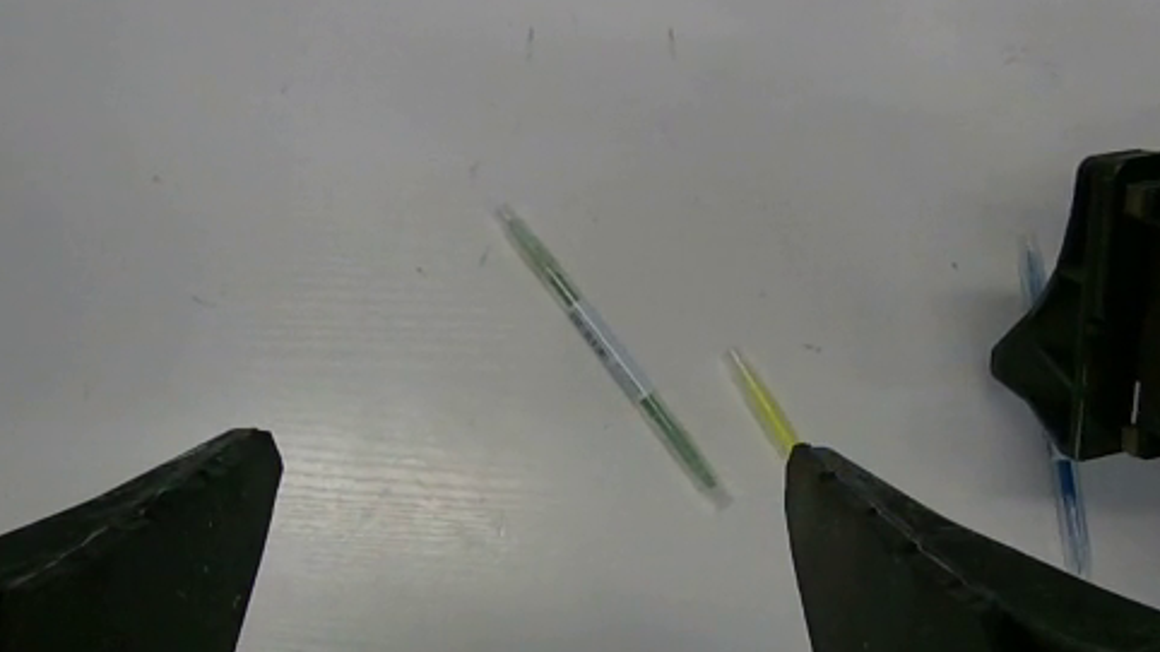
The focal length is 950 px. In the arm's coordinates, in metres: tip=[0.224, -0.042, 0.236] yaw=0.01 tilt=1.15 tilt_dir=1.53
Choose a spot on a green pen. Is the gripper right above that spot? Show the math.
Green pen: pixel (602, 342)
Where the gripper would land: (491, 548)
Error right in the picture: about 0.044 m
Error up in the picture: about 0.084 m
Picture right, in the arm's axes = (cos(yaw), sin(yaw)) = (cos(0.01), sin(0.01)) = (1.000, 0.010)
Picture up, in the arm's axes = (-sin(yaw), cos(yaw)) = (-0.010, 1.000)
Move = error right * picture right + error up * picture up = 0.044 * (1.000, 0.010) + 0.084 * (-0.010, 1.000) = (0.043, 0.084) m
Target = tip + move = (0.224, -0.042) + (0.043, 0.084) = (0.267, 0.042) m
Distance to move = sqrt(0.043^2 + 0.084^2) = 0.094 m
Lined up (within 0.02 m)? 0.094 >= 0.02, so no
